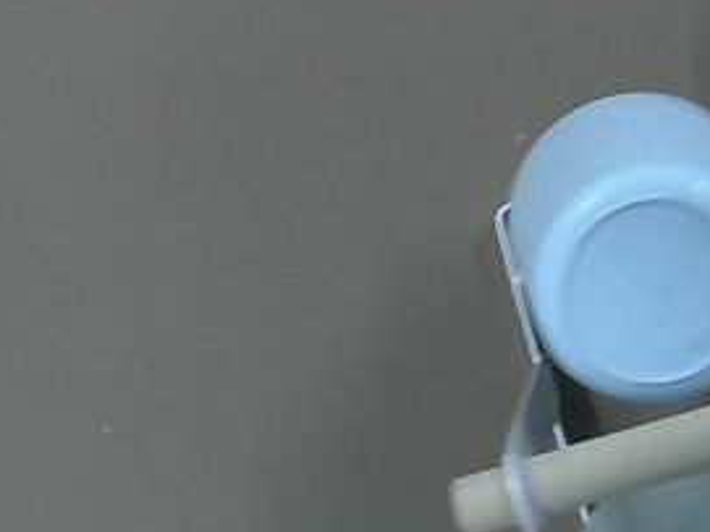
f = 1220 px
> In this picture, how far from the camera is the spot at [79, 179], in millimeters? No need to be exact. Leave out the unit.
470
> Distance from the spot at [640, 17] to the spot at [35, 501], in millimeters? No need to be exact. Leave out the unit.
287
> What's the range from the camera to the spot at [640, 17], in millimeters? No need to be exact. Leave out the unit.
426
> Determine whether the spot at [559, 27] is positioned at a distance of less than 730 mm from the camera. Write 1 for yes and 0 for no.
1
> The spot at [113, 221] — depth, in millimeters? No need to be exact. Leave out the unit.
468
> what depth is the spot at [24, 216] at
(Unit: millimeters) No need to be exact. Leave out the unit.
475
